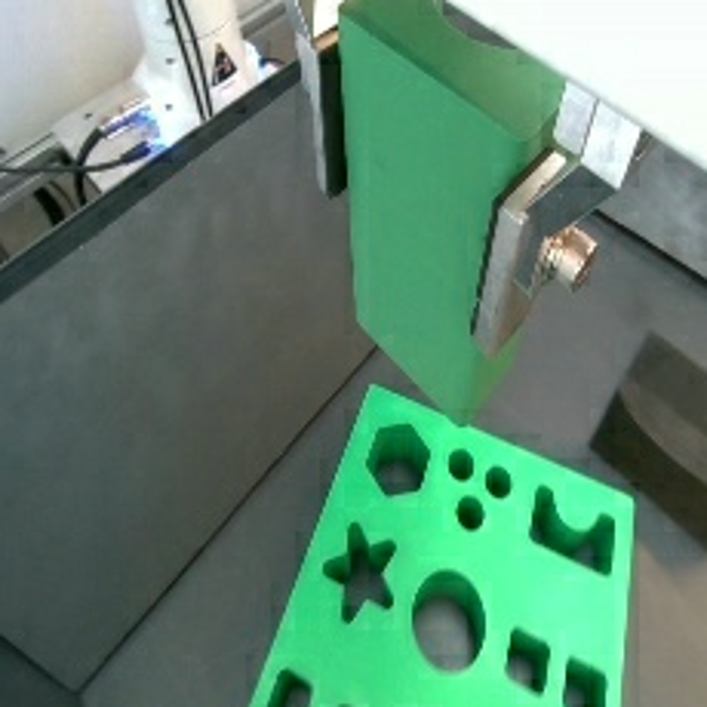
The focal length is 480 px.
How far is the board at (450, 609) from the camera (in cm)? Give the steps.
Physical size ≈ 22.9 cm
Edge pixels: (307, 556), (621, 673)
Size in the image = √((621 - 307)² + (673 - 556)²) = 335 px
Distance from the camera = focal length × physical size / size in the image = 480 × 22.9 / 335 = 32.8 cm
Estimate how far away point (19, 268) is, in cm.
34.7
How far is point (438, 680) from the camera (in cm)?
32.6
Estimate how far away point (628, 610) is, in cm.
39.0
